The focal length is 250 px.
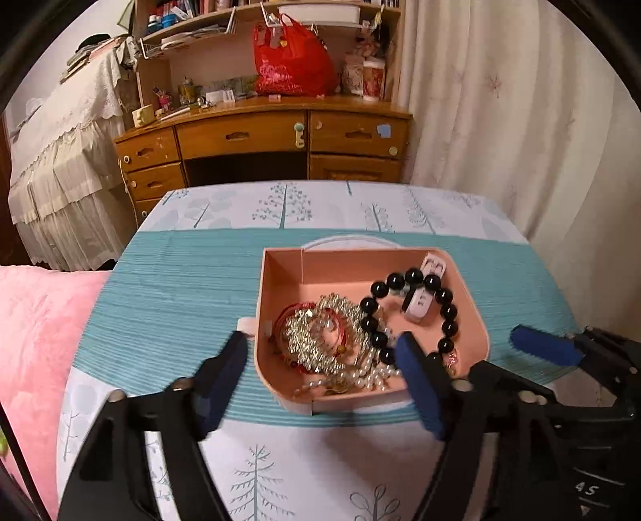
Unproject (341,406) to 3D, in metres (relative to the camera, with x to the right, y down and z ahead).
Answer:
(0.015, 0.092, 0.150)

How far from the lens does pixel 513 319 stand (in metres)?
0.215

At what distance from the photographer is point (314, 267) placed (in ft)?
0.747

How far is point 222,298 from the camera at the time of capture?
0.232m

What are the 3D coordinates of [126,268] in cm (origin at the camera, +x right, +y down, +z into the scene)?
(-25.7, -0.5, 25.6)

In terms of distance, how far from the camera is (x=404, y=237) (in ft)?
0.992

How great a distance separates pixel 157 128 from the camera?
2.130ft

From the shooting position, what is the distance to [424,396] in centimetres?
7.2

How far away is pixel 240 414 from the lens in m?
0.158

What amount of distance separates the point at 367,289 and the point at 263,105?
2.388ft

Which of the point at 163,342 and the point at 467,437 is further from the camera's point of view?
the point at 163,342

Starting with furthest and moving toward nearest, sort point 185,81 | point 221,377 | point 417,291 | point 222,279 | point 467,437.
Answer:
point 185,81
point 222,279
point 417,291
point 221,377
point 467,437

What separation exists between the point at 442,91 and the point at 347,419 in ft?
2.415

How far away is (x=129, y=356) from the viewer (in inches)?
7.03

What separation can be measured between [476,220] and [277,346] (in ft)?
1.195

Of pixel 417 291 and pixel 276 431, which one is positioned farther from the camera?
pixel 417 291

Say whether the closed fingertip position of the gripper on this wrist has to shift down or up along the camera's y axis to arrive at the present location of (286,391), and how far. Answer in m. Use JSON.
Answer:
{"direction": "down", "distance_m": 0.056}

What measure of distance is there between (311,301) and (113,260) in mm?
1336

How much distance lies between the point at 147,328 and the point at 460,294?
0.303 metres

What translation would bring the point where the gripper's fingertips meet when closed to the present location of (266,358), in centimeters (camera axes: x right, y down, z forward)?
(-3.8, 2.8, 3.7)

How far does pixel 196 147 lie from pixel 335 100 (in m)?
0.529

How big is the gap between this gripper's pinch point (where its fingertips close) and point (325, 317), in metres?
0.069

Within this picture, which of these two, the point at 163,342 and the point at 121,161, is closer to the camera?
the point at 163,342

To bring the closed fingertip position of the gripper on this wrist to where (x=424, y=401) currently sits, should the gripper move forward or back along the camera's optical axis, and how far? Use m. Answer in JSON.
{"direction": "back", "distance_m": 0.058}

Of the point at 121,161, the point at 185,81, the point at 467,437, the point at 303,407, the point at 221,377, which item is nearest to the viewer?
the point at 467,437

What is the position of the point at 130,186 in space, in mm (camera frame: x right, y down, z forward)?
(-834, -379, 805)

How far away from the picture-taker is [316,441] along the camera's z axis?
147 millimetres
